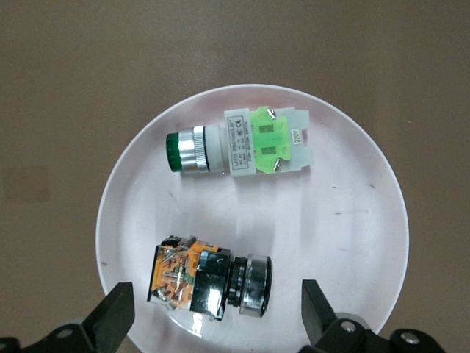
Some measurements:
Determine the lateral and vertical displacement of the end effector required to align it with the plate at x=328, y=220 in the gripper's frame. (in cm) Answer in JSON. Use signs: + is right and down.
=> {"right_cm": 6.9, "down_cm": -3.4}
How far ahead of the fingertips is the plate, measured along the gripper's pointing direction? (in cm) Answer in JSON.
=> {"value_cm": 2.3}
